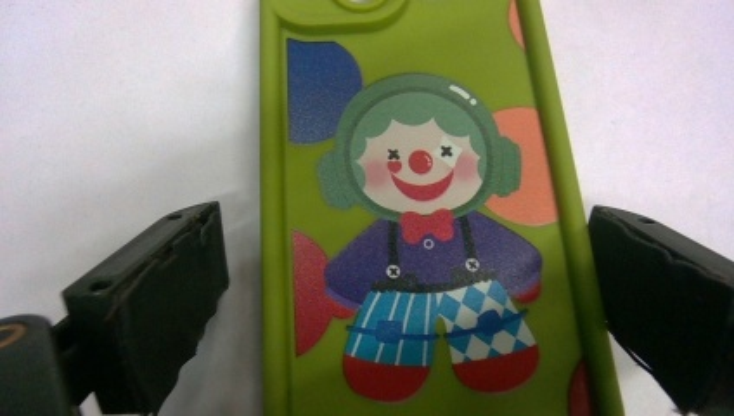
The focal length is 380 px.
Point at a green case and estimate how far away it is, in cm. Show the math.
Position in the image: (416, 226)
Opposite edges: (262, 208), (580, 206)
Size in the image = √((580 - 262)² + (208 - 206)²) = 318 px
True size ≈ 7.5 cm
Distance from the camera = focal length · true size / size in the image = 380 · 7.5 / 318 = 9.0 cm
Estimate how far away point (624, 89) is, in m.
0.11
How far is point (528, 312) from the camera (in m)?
0.08
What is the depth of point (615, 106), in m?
0.10
